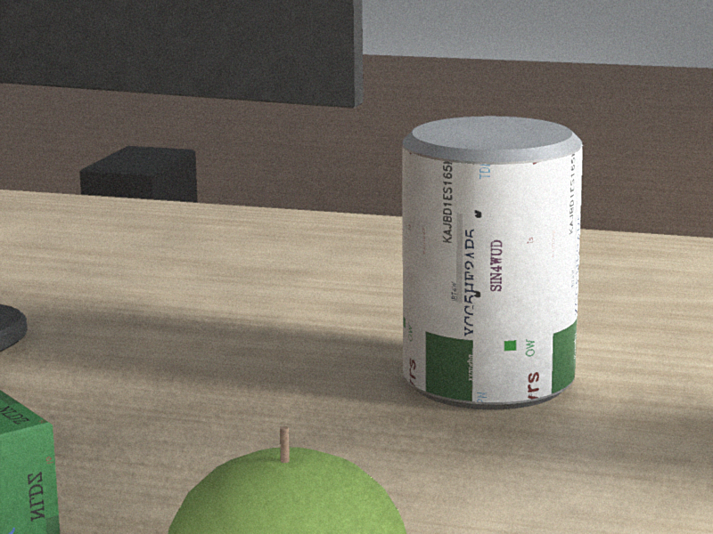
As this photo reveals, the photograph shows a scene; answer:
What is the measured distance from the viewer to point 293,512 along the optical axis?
0.44m

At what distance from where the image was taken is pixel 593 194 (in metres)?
3.46

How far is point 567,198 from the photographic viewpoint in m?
0.66

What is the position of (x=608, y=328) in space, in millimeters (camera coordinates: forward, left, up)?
(772, -119, -29)

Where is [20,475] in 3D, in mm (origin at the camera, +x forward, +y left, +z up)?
(474, 97, -61)

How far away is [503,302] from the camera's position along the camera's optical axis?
2.158 feet

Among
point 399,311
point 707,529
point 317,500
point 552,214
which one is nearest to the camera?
point 317,500

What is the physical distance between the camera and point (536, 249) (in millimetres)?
655

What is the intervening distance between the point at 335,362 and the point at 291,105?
12.236ft

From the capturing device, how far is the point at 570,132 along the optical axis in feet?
2.21

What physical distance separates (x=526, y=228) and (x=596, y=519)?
0.425ft

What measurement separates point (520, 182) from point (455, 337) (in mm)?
70

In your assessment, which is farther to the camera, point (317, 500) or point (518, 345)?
point (518, 345)

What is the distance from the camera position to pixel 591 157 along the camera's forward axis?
3.79m

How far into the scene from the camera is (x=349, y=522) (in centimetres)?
44.7

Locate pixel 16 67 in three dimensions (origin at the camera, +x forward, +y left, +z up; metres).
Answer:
(0.642, 0.133, 0.079)

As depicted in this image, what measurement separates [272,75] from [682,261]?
1.157 ft

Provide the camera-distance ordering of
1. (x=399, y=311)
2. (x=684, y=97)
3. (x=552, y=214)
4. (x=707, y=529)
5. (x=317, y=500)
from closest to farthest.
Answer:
(x=317, y=500), (x=707, y=529), (x=552, y=214), (x=399, y=311), (x=684, y=97)

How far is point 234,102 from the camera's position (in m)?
4.47

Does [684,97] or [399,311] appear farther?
[684,97]

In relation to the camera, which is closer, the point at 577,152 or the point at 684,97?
the point at 577,152

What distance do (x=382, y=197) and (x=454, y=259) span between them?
280.4 centimetres

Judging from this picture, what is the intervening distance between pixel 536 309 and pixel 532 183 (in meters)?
0.05
